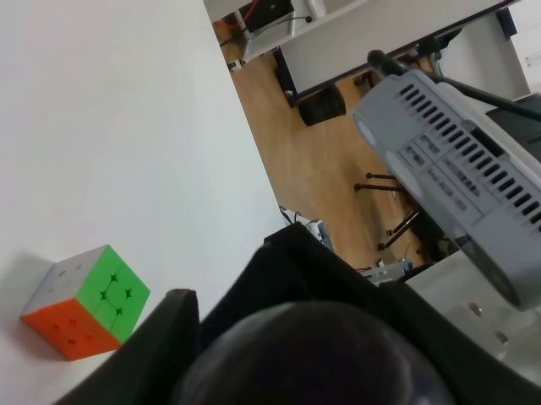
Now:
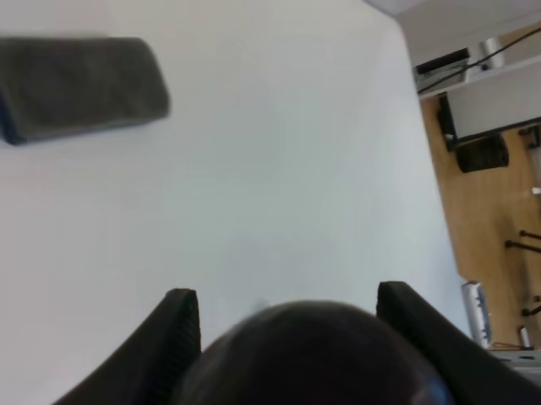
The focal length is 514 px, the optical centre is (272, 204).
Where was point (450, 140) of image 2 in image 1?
[291, 96]
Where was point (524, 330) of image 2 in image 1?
[381, 262]
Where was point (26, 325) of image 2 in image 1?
out of view
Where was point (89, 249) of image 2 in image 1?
out of view
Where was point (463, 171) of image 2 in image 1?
[308, 125]
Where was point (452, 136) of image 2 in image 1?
[292, 92]
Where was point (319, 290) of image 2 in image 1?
[105, 232]
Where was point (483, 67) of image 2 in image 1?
[308, 19]
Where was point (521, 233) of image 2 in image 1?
[368, 175]
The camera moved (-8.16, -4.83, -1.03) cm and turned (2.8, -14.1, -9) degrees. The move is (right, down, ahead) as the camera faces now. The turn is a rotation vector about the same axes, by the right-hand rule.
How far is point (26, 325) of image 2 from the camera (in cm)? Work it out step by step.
Match in image 1: out of view, so can't triangulate
Estimated depth ≈ 26.7 cm
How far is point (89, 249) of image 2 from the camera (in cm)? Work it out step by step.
Match in image 1: out of view, so can't triangulate
Estimated depth ≈ 30.5 cm
